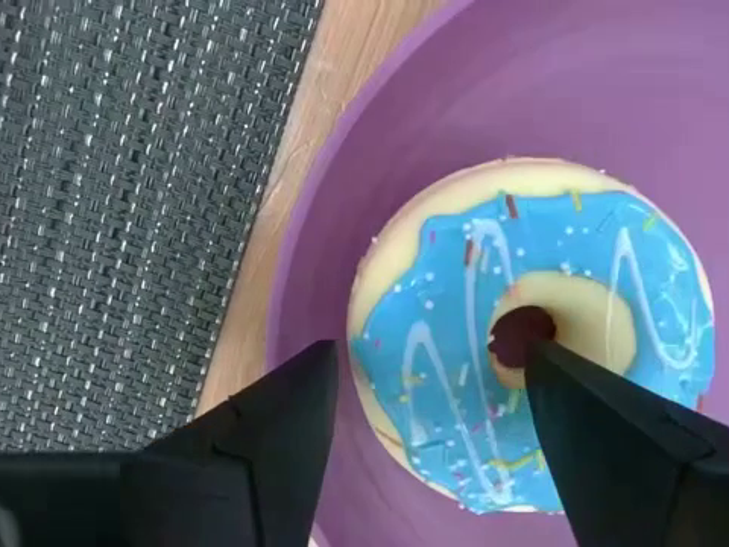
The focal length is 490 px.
1. Please check if the fingers are aligned to the blue-iced donut at pixel (532, 333) within 4.9 cm. (yes/no)
yes
2. What is the depth value of the blue-iced donut at pixel (532, 333)? (Unit: cm) Digits only.
11.0
